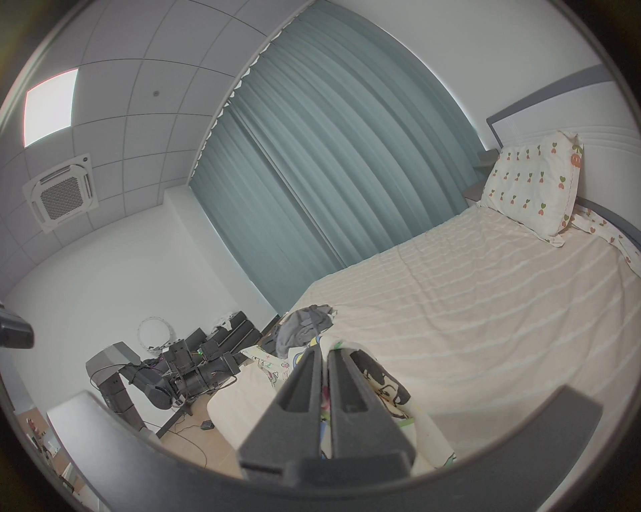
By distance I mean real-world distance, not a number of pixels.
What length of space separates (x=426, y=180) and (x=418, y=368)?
1.379 metres

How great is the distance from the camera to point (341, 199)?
62.04 inches

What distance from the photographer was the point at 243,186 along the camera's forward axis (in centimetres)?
199.2

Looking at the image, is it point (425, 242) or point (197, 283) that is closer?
point (425, 242)

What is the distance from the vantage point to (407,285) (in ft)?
2.415

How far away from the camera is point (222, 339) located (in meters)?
2.064

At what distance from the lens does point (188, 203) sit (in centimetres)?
241.1

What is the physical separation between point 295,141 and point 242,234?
1494 millimetres

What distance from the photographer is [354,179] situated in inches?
56.91

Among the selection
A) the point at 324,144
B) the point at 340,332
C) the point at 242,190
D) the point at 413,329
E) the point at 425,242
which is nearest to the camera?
the point at 413,329

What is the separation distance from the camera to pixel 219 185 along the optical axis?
218.2 cm

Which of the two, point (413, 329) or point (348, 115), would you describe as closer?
point (413, 329)

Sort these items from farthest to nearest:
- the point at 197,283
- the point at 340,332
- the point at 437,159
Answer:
the point at 197,283 > the point at 437,159 > the point at 340,332

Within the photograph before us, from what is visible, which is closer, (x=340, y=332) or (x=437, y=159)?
(x=340, y=332)

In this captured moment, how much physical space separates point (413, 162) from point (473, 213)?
2.165ft

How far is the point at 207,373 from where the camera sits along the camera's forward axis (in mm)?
274

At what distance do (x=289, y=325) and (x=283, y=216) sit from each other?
136.8cm

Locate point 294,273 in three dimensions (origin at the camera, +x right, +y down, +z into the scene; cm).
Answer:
(-33.6, 22.3, 225.1)

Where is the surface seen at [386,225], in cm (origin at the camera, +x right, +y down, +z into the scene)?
(60.7, -28.3, 150.1)

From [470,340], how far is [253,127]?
2373 mm

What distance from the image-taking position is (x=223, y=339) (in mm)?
2084

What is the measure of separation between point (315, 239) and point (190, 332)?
7.496ft

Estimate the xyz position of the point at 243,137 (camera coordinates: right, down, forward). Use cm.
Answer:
(-90.7, -140.5, 168.9)
